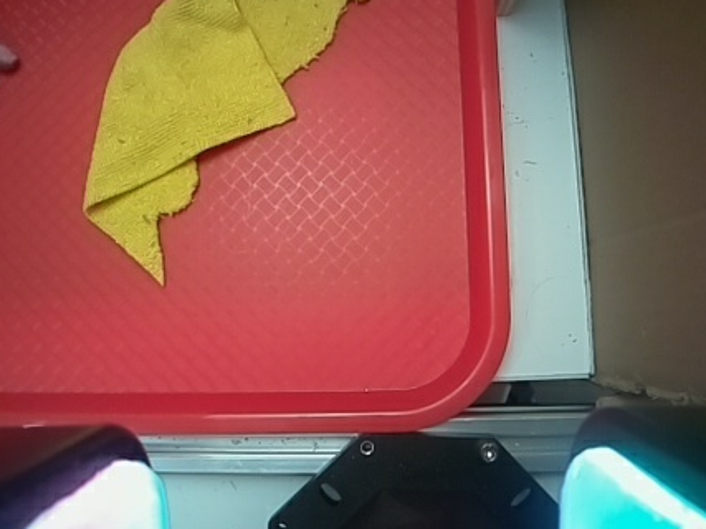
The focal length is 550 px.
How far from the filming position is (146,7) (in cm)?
29.1

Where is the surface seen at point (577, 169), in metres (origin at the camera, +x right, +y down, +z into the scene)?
(0.119, -0.050, 0.288)

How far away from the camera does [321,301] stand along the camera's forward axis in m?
0.28

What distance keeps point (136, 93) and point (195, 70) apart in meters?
0.03

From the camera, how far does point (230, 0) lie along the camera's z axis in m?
0.28

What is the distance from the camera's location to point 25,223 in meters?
0.28

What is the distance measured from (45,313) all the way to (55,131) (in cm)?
9.7

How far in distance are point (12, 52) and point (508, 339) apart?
0.31 meters

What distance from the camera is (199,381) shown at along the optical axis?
27.6 centimetres

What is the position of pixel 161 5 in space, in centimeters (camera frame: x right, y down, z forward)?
(-10.3, -13.9, 28.6)

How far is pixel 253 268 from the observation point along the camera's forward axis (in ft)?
0.92

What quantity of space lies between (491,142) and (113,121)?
196mm

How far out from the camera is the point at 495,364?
26.7cm

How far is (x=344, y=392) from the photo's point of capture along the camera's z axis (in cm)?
27.5

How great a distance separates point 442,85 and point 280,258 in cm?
12.6

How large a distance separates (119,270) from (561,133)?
0.24 meters

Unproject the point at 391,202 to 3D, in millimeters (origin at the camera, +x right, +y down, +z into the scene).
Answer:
(20, -32, 284)

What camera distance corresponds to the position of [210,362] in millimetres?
276
